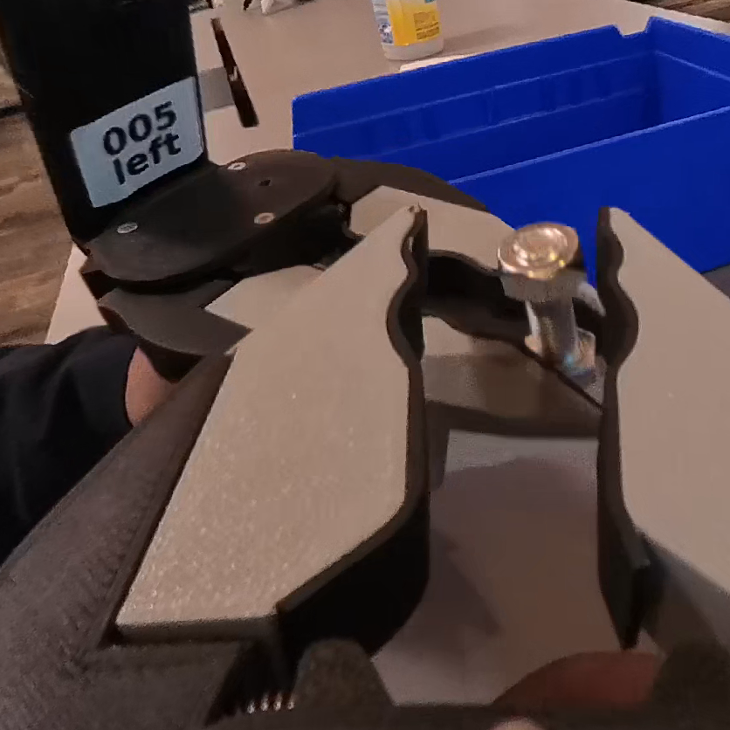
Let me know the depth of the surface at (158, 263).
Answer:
20.1 centimeters.
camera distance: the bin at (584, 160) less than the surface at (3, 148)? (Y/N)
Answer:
Y.
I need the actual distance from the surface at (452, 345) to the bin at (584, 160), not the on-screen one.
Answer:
20.1 centimeters.
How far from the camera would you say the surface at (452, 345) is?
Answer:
15.3 centimeters.
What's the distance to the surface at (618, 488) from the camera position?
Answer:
7.3 centimeters.
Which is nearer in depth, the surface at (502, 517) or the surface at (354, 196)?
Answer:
The surface at (354, 196).
